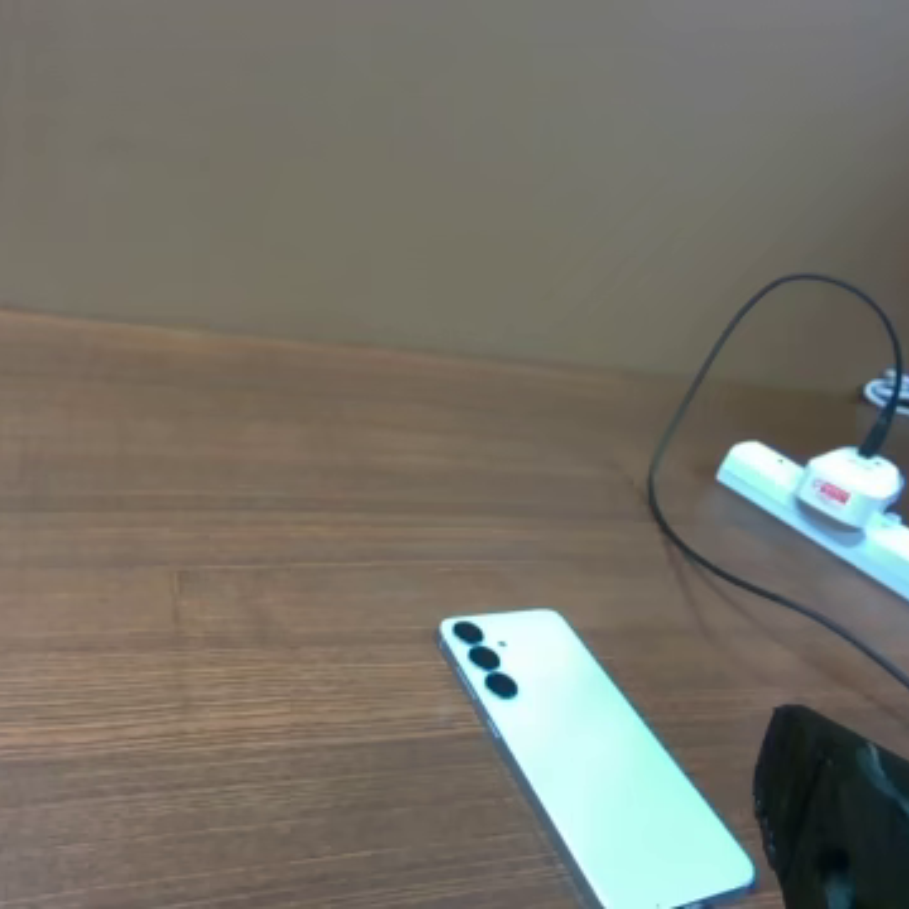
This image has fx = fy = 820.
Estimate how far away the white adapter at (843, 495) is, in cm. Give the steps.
Physical span ≈ 4.3 cm
Endpoints: (833, 517), (862, 459)
Span in pixels = sqrt((862 - 833)^2 + (517 - 459)^2) = 65 px
Distance from the camera = focal length * physical span / span in pixels = 820 * 4.3 / 65 = 54.2 cm
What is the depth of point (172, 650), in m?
0.333
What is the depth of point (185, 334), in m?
0.607
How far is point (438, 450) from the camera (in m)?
0.536
